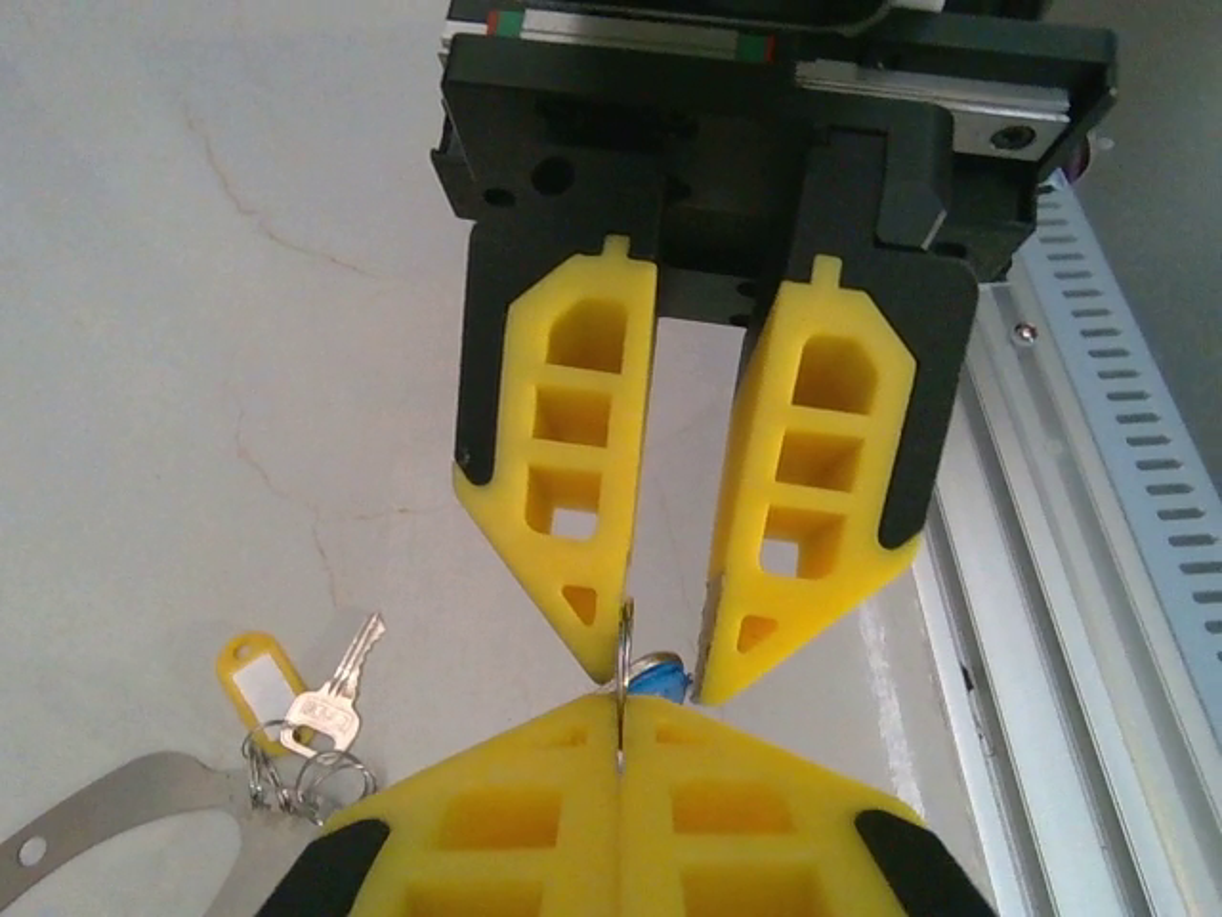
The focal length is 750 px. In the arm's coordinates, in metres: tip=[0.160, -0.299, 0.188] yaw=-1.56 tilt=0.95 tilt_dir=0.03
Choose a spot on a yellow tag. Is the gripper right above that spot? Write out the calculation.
Yellow tag: pixel (256, 673)
Spot straight below the gripper: (643, 816)
Gap right in the picture: about -0.138 m
Gap up in the picture: about 0.046 m
Picture right, in the arm's axes = (cos(yaw), sin(yaw)) = (cos(-1.56), sin(-1.56)) = (0.011, -1.000)
Picture up, in the arm's axes = (-sin(yaw), cos(yaw)) = (1.000, 0.011)
Move = gap right * picture right + gap up * picture up = -0.138 * (0.011, -1.000) + 0.046 * (1.000, 0.011) = (0.044, 0.139) m
Target = tip + move = (0.160, -0.299) + (0.044, 0.139) = (0.204, -0.160) m
Distance to move = sqrt(0.044^2 + 0.139^2) = 0.146 m
Lined up (within 0.02 m)? 0.146 >= 0.02, so no
